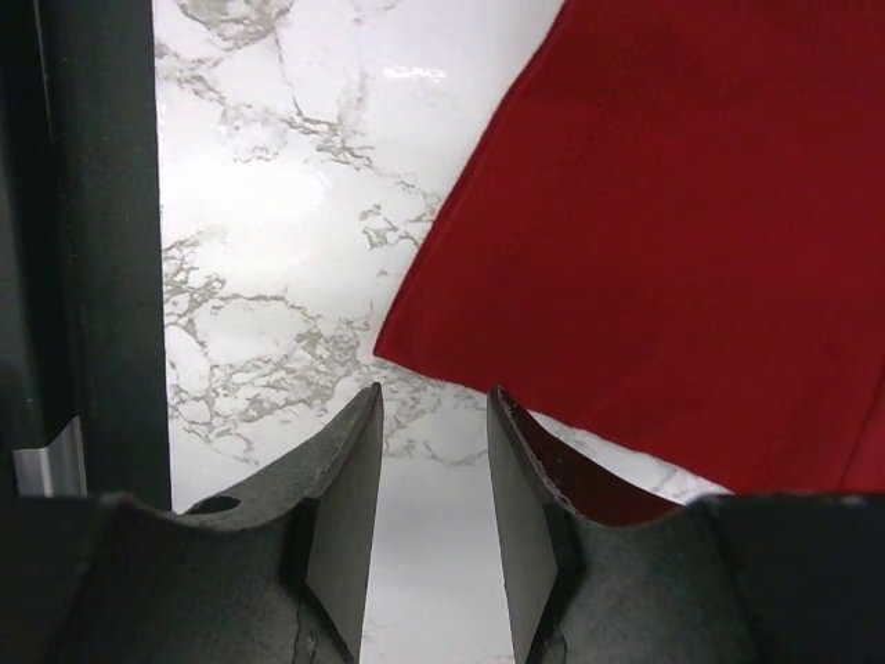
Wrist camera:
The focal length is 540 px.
Query: Horizontally in the photo, is the path from the marble near x=321, y=121 to the red cloth near x=653, y=255 to the right or to the left?
Result: Right
Query: In the frame, which way do you look from the marble near x=321, y=121 to find the red cloth near x=653, y=255: down or up?
Result: Down
